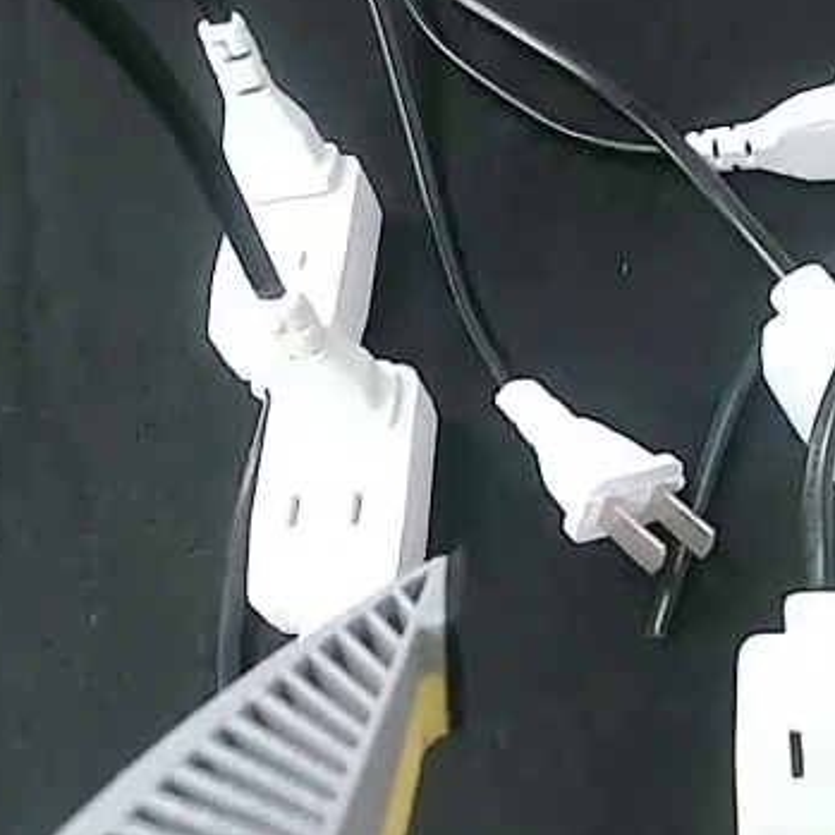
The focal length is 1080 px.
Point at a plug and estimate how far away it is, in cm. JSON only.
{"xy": [616, 489], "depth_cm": 19.1}
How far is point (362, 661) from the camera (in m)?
0.10
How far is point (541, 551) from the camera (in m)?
0.20
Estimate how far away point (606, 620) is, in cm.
19.6
